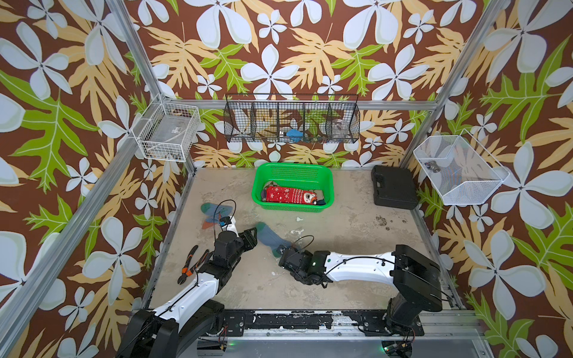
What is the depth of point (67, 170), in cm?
54.4
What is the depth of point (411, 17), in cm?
72.3
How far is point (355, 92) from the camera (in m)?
0.92
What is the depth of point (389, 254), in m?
0.49
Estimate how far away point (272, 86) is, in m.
0.90
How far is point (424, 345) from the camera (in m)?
0.73
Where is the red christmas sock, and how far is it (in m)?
(273, 194), 1.060 m
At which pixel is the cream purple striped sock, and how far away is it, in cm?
(320, 200), 105.4 cm
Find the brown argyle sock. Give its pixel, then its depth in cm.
(271, 183), 111.4 cm
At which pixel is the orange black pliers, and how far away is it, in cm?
(187, 269), 87.2 cm
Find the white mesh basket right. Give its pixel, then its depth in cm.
(461, 171), 83.1 cm
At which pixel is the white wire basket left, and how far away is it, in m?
(165, 132), 0.862 m
